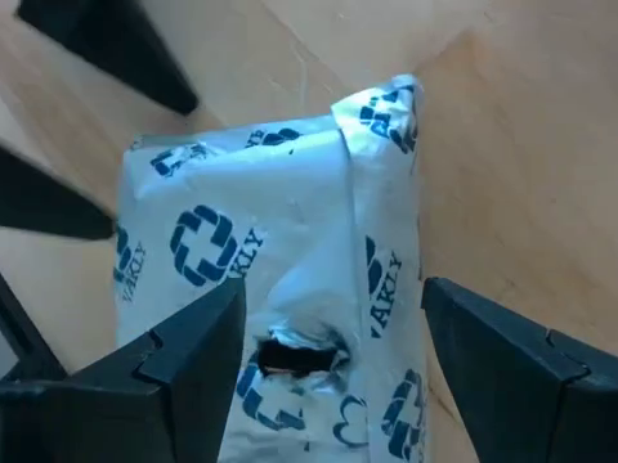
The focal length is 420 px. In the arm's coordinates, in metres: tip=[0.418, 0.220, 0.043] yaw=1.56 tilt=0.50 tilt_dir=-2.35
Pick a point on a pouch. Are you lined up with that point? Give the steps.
Pouch: pixel (271, 220)
Going straight down, the gripper lands at: (356, 297)
Gap right in the picture ≈ -0.025 m
Gap up in the picture ≈ 0.022 m
Picture right, in the arm's axes = (cos(yaw), sin(yaw)) = (cos(1.56), sin(1.56)) = (0.011, 1.000)
Picture up, in the arm's axes = (-sin(yaw), cos(yaw)) = (-1.000, 0.011)
Move = gap right · picture right + gap up · picture up = -0.025 · (0.011, 1.000) + 0.022 · (-1.000, 0.011) = (-0.022, -0.025) m
New position = tip + move = (0.418, 0.220) + (-0.022, -0.025) = (0.396, 0.195) m
Distance to move = √((-0.022)² + (-0.025)²) = 0.033 m
Lined up (within 0.02 m)? 0.033 ≥ 0.02, so no
